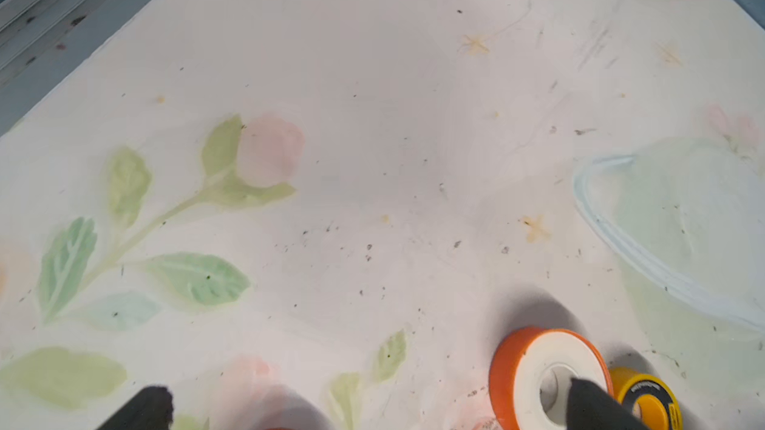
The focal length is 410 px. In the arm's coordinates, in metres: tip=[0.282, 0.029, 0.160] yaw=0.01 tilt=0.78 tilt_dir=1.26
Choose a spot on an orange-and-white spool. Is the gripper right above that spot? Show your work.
Orange-and-white spool: at (526, 390)
Spot straight below the gripper: (287, 322)
Offset right in the image ~ 0.139 m
Offset up in the image ~ -0.038 m
Image right, in the arm's axes = (cos(yaw), sin(yaw)) = (cos(0.01), sin(0.01)) = (1.000, 0.010)
Image up, in the arm's axes = (-sin(yaw), cos(yaw)) = (-0.010, 1.000)
Move = offset right * image right + offset up * image up = 0.139 * (1.000, 0.010) + (-0.038) * (-0.010, 1.000) = (0.139, -0.037) m
Target = tip + move = (0.282, 0.029) + (0.139, -0.037) = (0.421, -0.008) m
Distance to move = sqrt(0.139**2 + (-0.037)**2) = 0.144 m
Lined up (within 0.02 m)? 0.144 >= 0.02, so no
